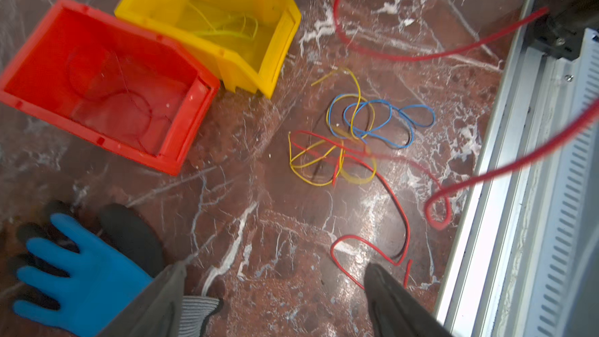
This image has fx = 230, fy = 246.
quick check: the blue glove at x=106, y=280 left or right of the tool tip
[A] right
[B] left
[B]

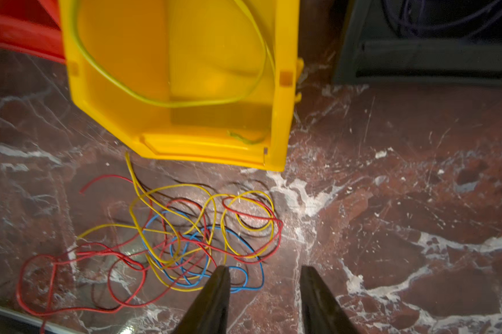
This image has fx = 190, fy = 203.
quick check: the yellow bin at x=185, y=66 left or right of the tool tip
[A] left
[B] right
[A]

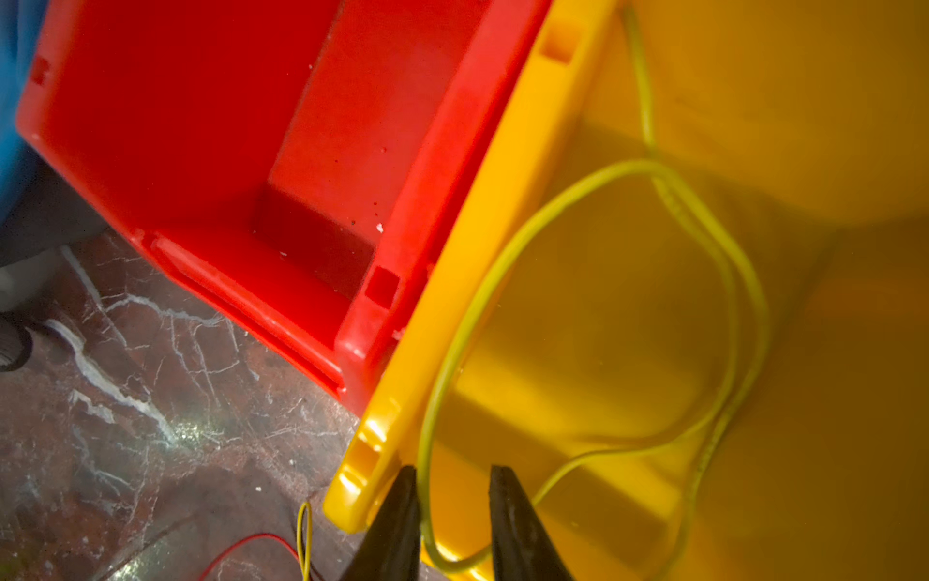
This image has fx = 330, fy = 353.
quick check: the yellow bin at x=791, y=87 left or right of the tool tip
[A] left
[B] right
[B]

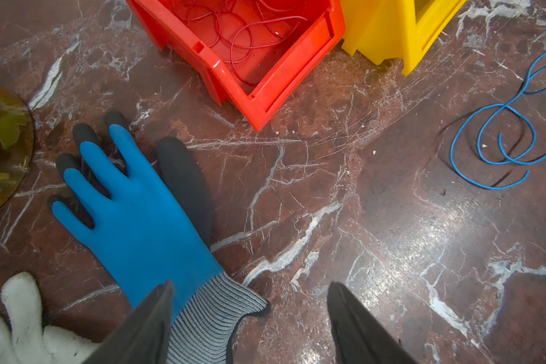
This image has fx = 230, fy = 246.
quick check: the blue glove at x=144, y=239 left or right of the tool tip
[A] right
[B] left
[B]

